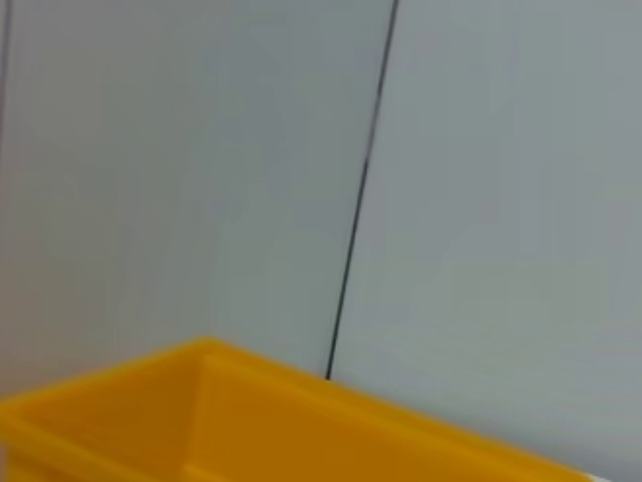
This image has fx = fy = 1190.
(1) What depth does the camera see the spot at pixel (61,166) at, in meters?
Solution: Depth: 0.488 m.
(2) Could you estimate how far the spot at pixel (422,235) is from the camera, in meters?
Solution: About 0.820 m.
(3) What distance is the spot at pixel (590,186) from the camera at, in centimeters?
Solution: Looks like 77.6 cm.
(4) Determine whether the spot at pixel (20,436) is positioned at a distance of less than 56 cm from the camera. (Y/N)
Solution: Y.
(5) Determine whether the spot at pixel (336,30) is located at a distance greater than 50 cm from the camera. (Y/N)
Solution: Y.
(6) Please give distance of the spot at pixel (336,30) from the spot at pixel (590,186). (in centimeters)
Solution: 19.2 cm
